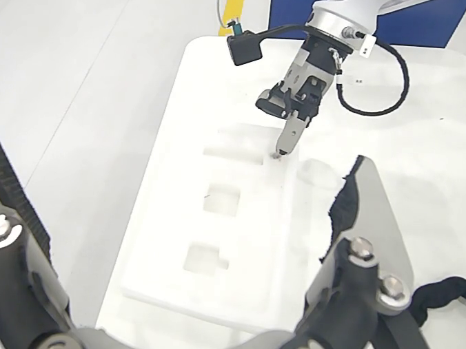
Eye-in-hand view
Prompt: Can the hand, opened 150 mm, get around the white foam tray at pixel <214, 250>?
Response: no

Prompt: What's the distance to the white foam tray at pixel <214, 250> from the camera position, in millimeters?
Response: In camera coordinates, the white foam tray at pixel <214, 250> has a depth of 443 mm.

